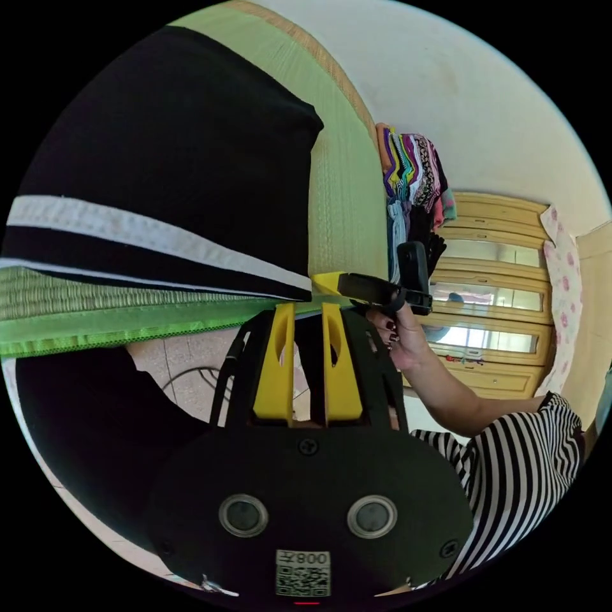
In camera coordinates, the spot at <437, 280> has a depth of 1.58 m.
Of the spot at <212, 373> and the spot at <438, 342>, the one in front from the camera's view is the spot at <212, 373>.
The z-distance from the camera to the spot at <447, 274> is 1.52 m.
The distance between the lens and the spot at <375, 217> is 0.66 m.
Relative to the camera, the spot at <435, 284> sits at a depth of 1.60 m.
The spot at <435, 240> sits 1.13 m from the camera.
